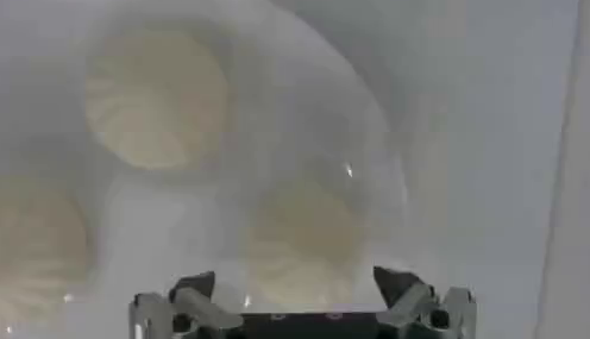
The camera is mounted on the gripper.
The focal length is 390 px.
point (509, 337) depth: 12.4 inches
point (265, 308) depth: 9.7 inches
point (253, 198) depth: 9.7 inches
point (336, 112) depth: 9.8 inches
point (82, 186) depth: 8.5 inches
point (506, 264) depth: 12.3 inches
